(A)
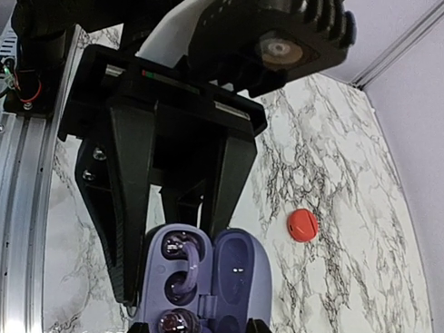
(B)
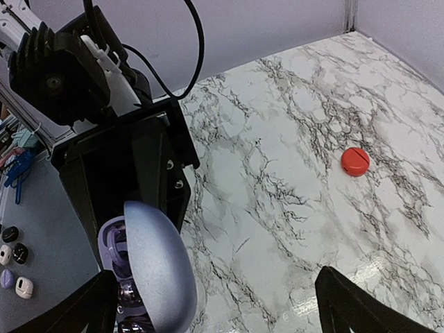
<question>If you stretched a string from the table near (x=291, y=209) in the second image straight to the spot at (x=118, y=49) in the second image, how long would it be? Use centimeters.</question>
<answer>30.3 centimetres</answer>
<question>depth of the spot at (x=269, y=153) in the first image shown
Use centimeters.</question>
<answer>49.6 centimetres</answer>
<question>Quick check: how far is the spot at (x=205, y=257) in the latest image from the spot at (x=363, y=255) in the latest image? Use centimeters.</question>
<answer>22.8 centimetres</answer>
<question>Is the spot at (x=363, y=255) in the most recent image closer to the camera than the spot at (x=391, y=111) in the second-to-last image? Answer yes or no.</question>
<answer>Yes</answer>
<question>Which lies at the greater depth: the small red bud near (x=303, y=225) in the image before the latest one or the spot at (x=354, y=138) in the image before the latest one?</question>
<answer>The spot at (x=354, y=138) in the image before the latest one</answer>
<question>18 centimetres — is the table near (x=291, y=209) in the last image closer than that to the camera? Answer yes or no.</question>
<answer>No</answer>
